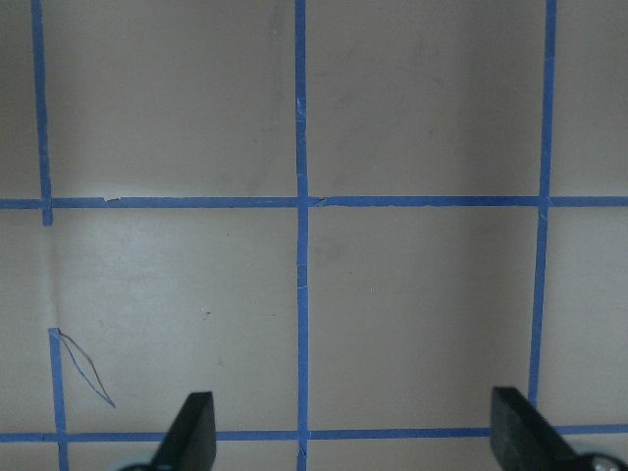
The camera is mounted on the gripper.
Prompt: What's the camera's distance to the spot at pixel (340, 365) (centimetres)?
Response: Approximately 46cm

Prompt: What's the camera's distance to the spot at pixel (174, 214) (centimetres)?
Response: Approximately 44cm

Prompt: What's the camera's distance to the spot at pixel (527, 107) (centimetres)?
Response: Approximately 44cm

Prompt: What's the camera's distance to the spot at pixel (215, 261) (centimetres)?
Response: Approximately 45cm

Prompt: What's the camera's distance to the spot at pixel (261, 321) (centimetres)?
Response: Approximately 46cm

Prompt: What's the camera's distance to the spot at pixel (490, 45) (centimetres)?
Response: Approximately 43cm

